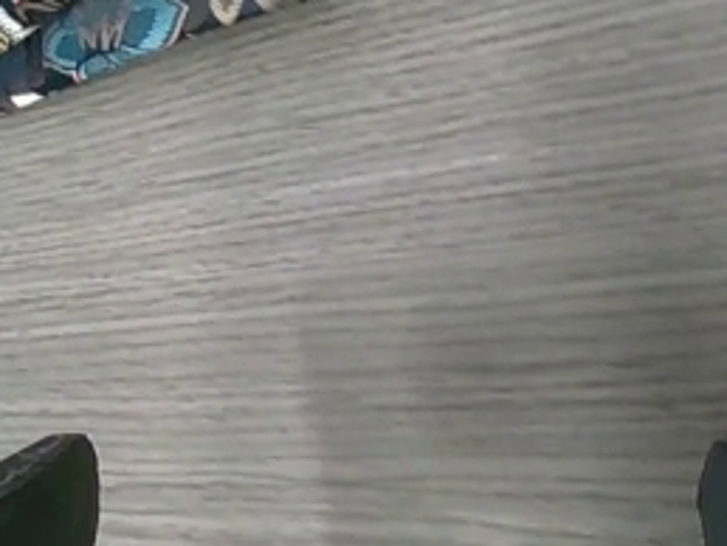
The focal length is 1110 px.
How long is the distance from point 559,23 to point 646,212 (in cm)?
3.1

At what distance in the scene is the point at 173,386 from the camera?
0.689ft

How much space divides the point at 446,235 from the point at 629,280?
0.103 feet

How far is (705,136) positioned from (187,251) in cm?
9.9

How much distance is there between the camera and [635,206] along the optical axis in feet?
0.512

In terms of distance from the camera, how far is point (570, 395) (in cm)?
16.2

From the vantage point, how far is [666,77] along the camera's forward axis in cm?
15.3

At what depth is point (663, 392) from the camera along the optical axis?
0.154 m

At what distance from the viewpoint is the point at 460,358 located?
173mm

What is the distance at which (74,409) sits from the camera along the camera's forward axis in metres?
0.226

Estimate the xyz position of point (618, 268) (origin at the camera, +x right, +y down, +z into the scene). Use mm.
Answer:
(37, 0, 158)

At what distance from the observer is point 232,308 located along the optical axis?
201mm

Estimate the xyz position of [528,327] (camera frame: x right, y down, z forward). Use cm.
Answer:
(2.5, 0.8, 16.6)

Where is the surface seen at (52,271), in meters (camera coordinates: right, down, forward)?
(-0.063, 0.000, 0.229)

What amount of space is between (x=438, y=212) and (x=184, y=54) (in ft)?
0.202

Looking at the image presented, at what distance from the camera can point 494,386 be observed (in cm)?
17.0

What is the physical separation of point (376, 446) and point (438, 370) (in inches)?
0.72
